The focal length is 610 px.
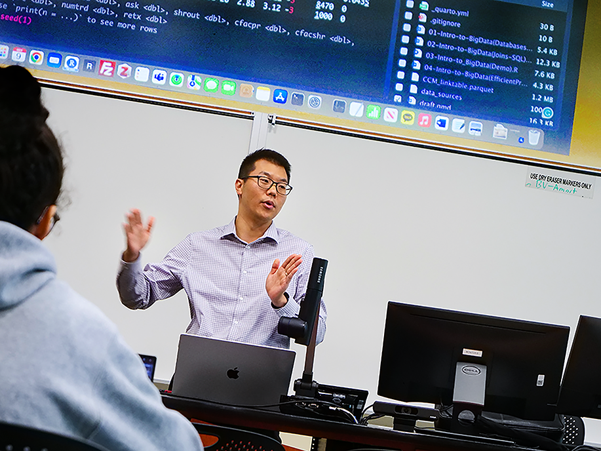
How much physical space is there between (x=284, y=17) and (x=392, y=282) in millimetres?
1496

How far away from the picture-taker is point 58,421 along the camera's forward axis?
0.70m

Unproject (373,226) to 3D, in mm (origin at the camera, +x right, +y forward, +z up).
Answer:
(374, 3098, -5)

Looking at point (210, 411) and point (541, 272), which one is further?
point (541, 272)

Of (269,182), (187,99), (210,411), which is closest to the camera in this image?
(210,411)

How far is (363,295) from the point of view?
3.05m

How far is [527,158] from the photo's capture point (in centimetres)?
318

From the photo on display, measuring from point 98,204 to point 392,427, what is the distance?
1.91 metres

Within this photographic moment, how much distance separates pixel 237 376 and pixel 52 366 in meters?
1.18

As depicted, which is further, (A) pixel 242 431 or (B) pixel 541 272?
(B) pixel 541 272

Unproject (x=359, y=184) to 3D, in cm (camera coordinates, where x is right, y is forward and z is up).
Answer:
(30, 312, 21)

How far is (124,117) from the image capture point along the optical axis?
10.2 ft

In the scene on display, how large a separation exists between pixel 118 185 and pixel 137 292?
889mm

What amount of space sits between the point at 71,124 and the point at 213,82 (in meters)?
0.74

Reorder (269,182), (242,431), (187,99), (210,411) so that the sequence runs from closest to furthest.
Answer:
1. (242,431)
2. (210,411)
3. (269,182)
4. (187,99)

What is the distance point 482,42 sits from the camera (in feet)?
10.6

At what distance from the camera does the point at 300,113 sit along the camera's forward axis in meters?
3.16

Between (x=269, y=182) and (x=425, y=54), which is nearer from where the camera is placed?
(x=269, y=182)

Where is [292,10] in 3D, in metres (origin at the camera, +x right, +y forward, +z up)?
(-0.04, 3.21, 1.13)

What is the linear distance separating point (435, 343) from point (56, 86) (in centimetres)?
232

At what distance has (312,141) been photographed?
313 cm

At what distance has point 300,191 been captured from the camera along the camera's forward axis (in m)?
3.09

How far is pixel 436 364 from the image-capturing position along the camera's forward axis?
6.28ft
